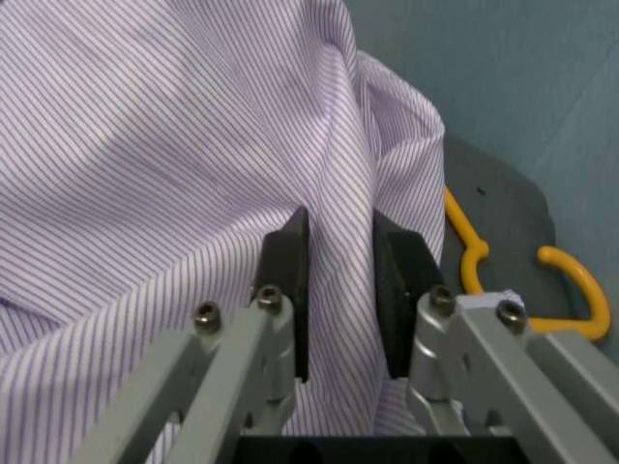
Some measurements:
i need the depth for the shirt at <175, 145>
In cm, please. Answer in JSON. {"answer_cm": 15}
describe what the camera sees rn A two-fingered gripper is over a bunched-up piece of purple-and-white striped fabric, with a dark grey shape and a bent yellow piece off to the right.
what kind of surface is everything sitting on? It looks like a plain blue-grey surface, but I can't tell if it's a floor or a table.
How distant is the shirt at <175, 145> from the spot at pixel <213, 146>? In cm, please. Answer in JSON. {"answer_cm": 2}
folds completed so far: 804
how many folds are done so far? 804 folds
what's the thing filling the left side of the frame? striped fabric, maybe a shirt
